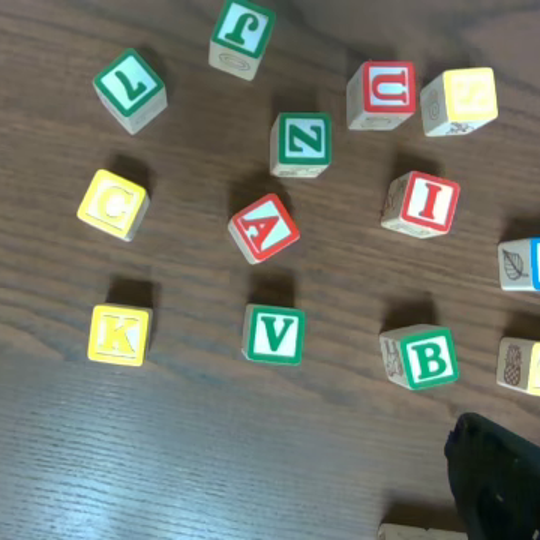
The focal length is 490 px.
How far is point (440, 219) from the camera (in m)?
0.27
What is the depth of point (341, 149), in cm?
30.4
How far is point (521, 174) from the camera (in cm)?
30.7
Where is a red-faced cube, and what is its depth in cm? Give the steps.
Position in the image: (423, 195)
Endpoints: (389, 196), (454, 215)
Size in the image = √((454 - 389)² + (215 - 196)²) = 68 px
Actual size ≈ 3.7 cm
Distance = focal length × actual size / size in the image = 490 × 3.7 / 68 = 26.7 cm
